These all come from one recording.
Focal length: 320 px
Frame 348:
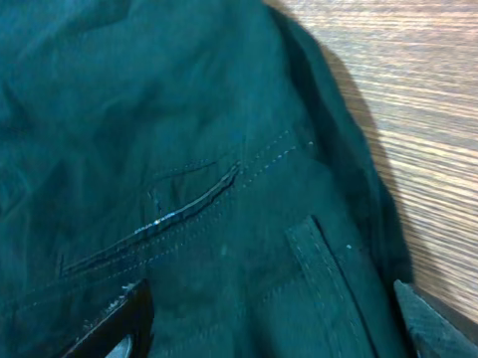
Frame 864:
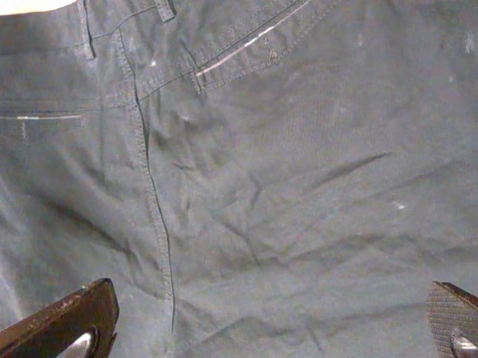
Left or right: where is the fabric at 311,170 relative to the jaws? Right
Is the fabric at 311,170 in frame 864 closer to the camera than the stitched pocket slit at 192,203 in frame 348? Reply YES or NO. NO
